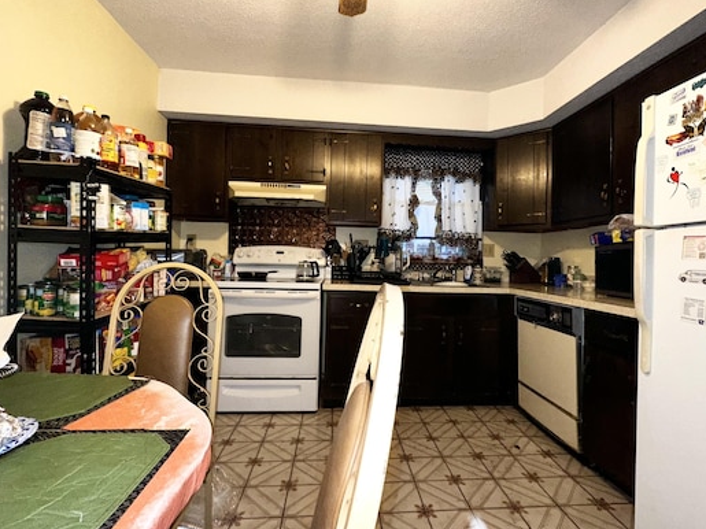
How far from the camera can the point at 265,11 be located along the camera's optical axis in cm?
198

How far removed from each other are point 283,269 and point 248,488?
1.48 meters

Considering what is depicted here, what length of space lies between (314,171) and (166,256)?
4.19 ft

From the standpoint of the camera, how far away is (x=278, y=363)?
103 inches

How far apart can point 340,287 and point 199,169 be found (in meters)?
1.44

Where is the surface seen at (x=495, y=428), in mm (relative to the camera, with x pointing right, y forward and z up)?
(932, 2427, -1061)

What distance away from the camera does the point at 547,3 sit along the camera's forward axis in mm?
1816

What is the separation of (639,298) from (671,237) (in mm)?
240

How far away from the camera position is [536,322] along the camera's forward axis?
2.43 m

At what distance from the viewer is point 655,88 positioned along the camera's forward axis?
1848mm

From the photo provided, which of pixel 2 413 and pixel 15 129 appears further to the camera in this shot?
pixel 15 129

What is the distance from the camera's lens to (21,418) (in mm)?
773

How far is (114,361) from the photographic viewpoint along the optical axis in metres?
1.51

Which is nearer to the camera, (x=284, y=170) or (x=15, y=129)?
(x=15, y=129)

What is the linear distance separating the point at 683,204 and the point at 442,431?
5.98 ft

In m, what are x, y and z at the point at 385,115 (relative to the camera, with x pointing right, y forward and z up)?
(0.26, 2.83, 1.15)

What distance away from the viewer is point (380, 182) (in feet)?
9.91

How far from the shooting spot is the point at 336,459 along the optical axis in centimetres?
44

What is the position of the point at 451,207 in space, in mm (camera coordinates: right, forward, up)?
(883, 3276, 512)

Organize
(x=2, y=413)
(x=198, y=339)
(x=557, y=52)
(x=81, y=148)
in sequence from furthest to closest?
(x=198, y=339), (x=557, y=52), (x=81, y=148), (x=2, y=413)

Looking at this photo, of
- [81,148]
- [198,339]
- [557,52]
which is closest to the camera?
[81,148]

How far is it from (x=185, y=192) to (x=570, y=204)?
2.85 metres

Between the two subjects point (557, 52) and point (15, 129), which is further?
point (557, 52)
